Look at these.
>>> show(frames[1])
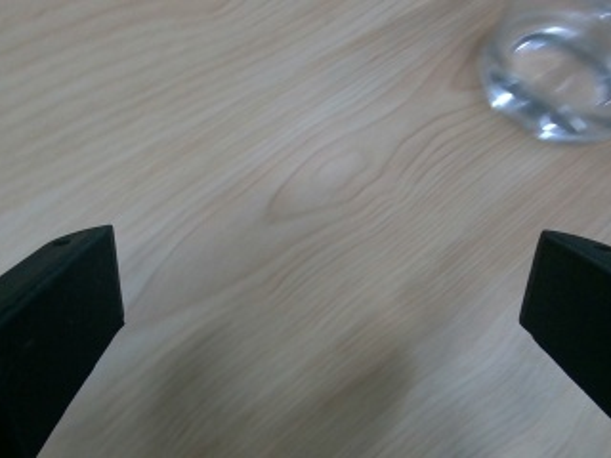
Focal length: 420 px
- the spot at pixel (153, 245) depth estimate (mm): 132
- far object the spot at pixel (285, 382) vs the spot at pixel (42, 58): spot at pixel (42, 58)
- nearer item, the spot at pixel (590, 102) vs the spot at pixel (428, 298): spot at pixel (428, 298)
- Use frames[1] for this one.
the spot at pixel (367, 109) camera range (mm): 165
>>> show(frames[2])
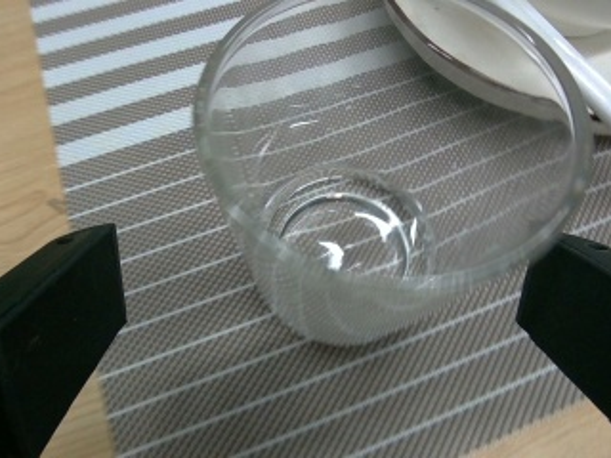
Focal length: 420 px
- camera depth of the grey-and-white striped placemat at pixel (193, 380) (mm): 138
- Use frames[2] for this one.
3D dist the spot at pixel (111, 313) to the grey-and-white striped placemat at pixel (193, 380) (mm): 63
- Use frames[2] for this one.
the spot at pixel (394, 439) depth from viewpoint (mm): 133
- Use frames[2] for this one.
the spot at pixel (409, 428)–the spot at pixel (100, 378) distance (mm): 104
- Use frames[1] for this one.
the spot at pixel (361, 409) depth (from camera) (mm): 119
